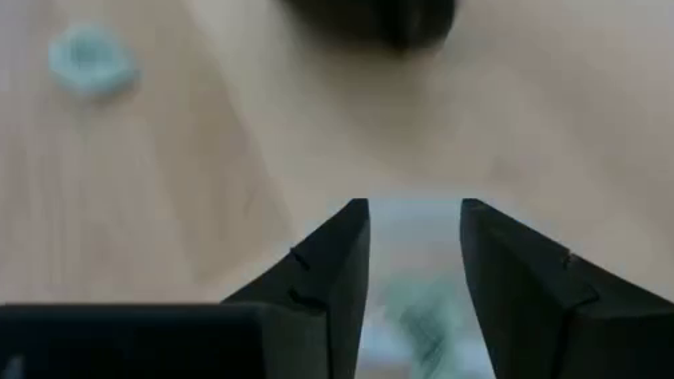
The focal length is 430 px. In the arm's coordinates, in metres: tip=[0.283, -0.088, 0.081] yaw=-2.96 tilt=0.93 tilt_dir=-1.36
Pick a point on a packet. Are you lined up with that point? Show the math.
Packet: pixel (417, 316)
Spot straight below the gripper: (404, 298)
Gap right in the picture: about 0.006 m
Gap up in the picture: about -0.007 m
Picture right, in the arm's axes = (cos(yaw), sin(yaw)) = (cos(-2.96), sin(-2.96)) = (-0.984, -0.181)
Picture up, in the arm's axes = (-sin(yaw), cos(yaw)) = (0.181, -0.984)
Move = gap right * picture right + gap up * picture up = 0.006 * (-0.984, -0.181) + (-0.007) * (0.181, -0.984) = (-0.007, 0.006) m
New position = tip + move = (0.283, -0.088) + (-0.007, 0.006) = (0.276, -0.082) m
Distance to move = sqrt((-0.007)^2 + 0.006^2) = 0.009 m
Lined up (within 0.02 m)? 0.009 < 0.02, so yes
